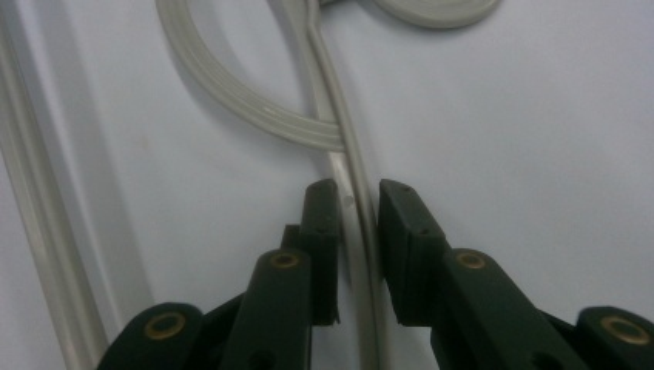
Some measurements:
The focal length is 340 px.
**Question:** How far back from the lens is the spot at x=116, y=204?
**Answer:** 11.1 cm

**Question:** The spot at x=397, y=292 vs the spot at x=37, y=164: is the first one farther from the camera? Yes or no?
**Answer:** no

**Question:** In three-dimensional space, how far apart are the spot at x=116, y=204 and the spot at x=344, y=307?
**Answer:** 8.3 cm

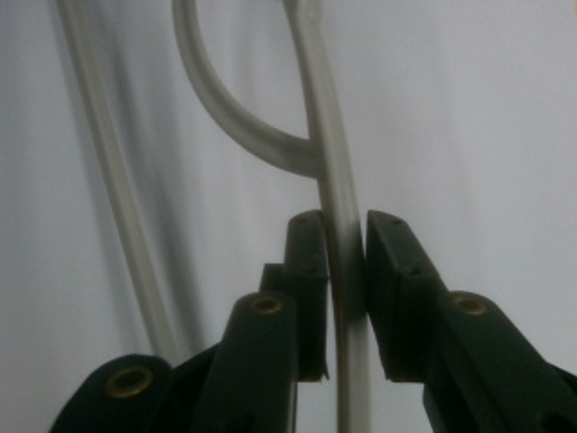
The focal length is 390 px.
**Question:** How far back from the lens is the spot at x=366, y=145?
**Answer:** 23.0 cm

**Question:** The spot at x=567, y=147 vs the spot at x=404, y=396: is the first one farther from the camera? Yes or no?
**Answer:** yes

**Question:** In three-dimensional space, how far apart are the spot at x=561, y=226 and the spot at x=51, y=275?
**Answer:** 31.9 cm

